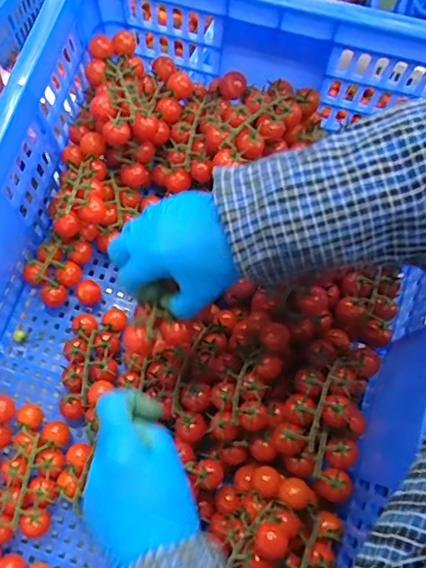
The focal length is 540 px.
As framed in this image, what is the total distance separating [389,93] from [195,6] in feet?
0.667

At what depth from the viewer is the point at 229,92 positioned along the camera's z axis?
55.7 cm

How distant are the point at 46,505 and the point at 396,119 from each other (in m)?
0.434

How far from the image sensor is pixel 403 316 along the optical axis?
1.618ft

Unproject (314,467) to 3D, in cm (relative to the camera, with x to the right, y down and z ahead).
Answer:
(8.4, 15.5, 46.2)

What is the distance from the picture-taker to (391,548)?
0.271 m

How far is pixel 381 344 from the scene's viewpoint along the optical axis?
0.510m

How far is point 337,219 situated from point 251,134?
0.200 meters

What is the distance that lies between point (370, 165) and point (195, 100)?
0.278 metres

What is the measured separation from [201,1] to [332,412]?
38.2 cm

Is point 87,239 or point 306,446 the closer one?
point 306,446

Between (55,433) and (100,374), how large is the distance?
7.0cm

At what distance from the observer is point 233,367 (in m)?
0.465

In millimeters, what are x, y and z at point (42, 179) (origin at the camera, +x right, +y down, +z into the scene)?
(-174, -106, 529)

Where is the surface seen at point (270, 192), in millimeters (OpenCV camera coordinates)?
(36, -59, 351)

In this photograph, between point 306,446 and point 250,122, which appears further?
point 250,122

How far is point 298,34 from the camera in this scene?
1.633 feet

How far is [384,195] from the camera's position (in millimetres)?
343

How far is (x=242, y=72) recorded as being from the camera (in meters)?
0.562

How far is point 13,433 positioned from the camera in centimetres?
50.2
